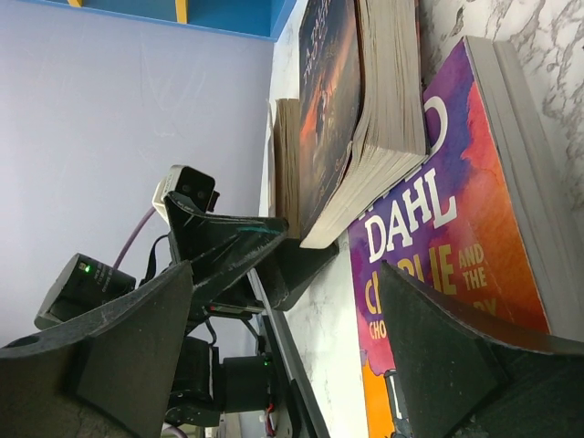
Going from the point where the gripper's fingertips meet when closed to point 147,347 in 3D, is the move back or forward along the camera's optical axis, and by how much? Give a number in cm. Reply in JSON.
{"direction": "back", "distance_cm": 4.9}

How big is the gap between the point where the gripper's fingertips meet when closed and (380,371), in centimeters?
7.9

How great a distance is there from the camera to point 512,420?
0.064m

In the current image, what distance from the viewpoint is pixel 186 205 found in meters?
0.278

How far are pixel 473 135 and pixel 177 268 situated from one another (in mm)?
114

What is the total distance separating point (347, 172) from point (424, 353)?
0.079 meters

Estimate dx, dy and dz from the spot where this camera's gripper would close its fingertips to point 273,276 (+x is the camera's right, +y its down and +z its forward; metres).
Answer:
(-0.013, 0.028, 0.156)

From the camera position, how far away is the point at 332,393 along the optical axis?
0.921 feet

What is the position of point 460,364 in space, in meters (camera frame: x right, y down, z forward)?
(0.038, 0.032, 0.079)

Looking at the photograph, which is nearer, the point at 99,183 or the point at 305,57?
the point at 305,57

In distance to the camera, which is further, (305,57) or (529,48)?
(305,57)

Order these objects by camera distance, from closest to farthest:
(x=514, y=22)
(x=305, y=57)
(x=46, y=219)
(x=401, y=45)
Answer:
(x=514, y=22)
(x=401, y=45)
(x=305, y=57)
(x=46, y=219)

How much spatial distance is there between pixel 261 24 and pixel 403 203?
46.7cm

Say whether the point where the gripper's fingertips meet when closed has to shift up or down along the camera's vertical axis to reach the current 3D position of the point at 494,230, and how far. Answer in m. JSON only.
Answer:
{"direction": "up", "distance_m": 0.018}

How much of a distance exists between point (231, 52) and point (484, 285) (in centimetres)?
59.2

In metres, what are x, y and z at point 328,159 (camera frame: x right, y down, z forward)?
(0.021, -0.033, 0.195)

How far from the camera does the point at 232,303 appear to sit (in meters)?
0.274

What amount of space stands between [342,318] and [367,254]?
86mm

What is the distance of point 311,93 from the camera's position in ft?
0.878

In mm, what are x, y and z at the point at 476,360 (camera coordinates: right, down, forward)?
(38, 29, 72)

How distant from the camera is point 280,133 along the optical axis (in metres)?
0.378

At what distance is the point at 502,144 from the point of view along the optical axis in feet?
0.355

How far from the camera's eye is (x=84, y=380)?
70mm

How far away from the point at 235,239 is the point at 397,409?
5.49 inches

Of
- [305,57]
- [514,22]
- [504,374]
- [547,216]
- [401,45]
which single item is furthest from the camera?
[305,57]

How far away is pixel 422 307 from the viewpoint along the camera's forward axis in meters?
0.100

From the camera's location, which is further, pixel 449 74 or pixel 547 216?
pixel 449 74
